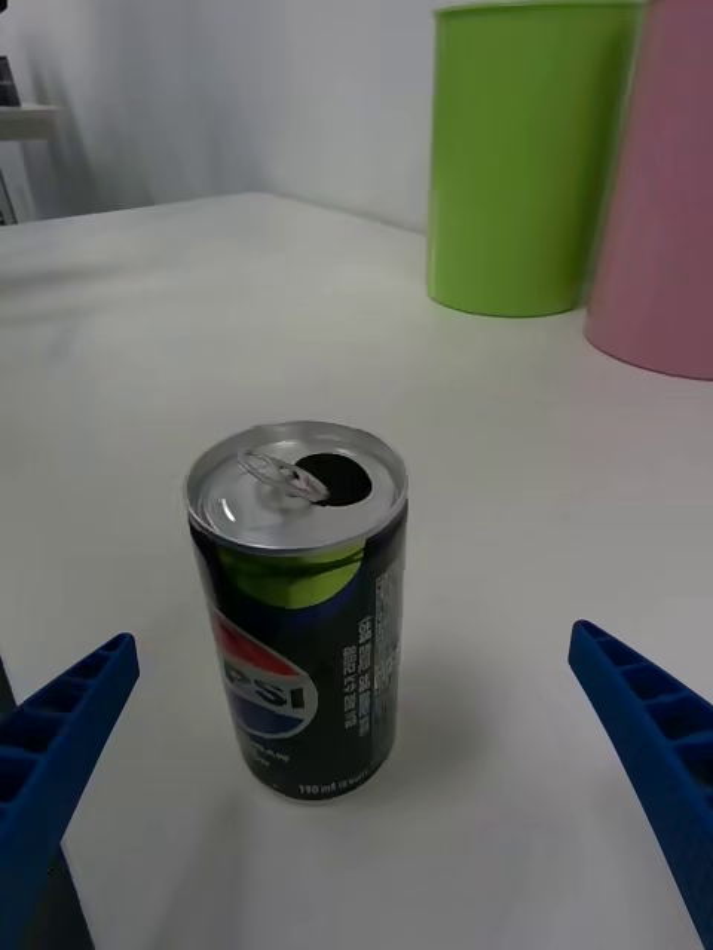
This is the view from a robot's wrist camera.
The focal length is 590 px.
what is distance of the can to the camera
Use mm. Digits only.

126

Please check if the can's width goes beyond 21 mm.

Yes.

